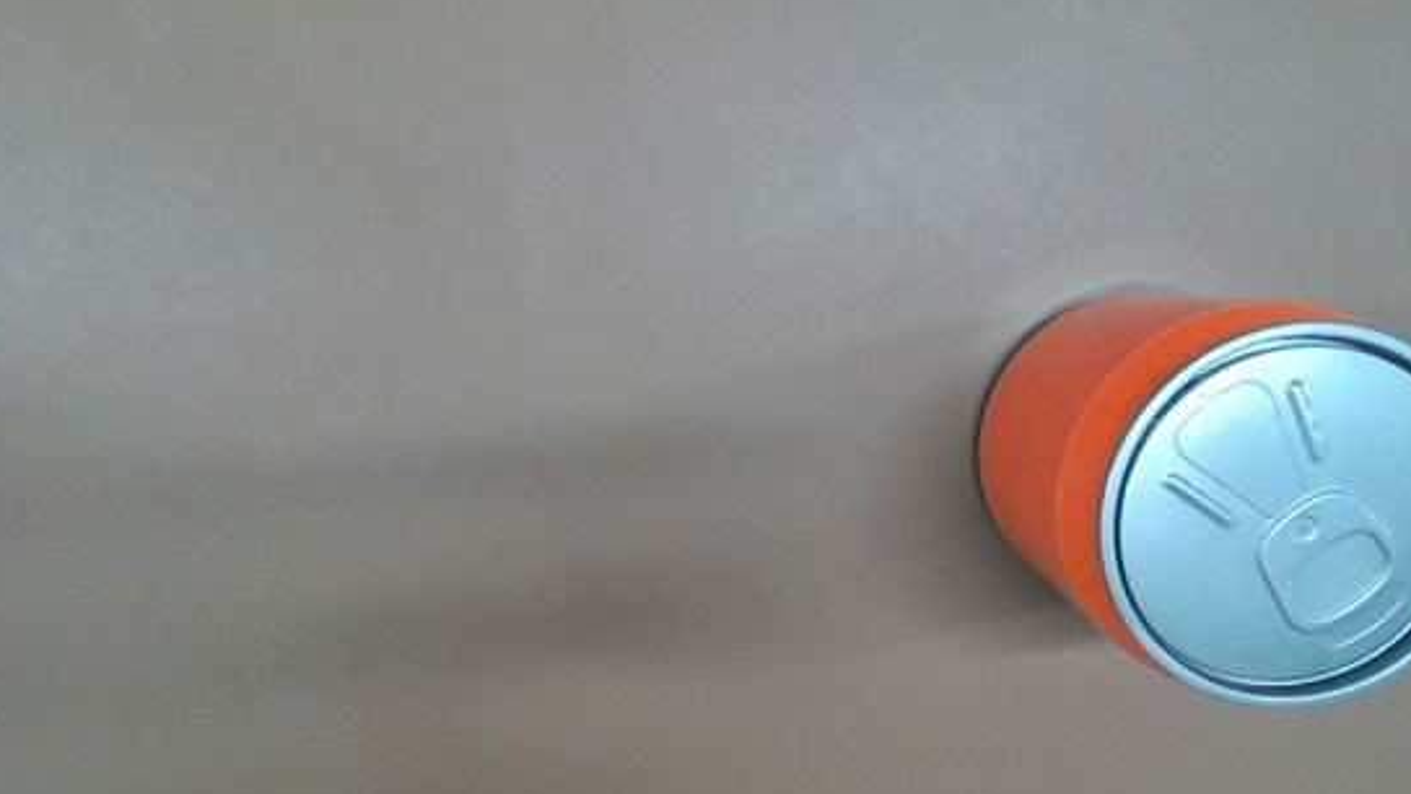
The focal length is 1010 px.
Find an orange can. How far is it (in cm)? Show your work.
Location: (1254, 483)
Endpoints: (1152, 666), (1322, 307)
Size in pixels = √((1322 − 1152)² + (666 − 307)²) = 397 px
Actual size ≈ 16.3 cm
Depth = focal length × actual size ÷ size in pixels = 1010 × 16.3 ÷ 397 = 41.5 cm
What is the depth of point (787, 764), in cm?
66.4
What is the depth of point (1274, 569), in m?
0.419
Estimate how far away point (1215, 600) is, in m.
0.423
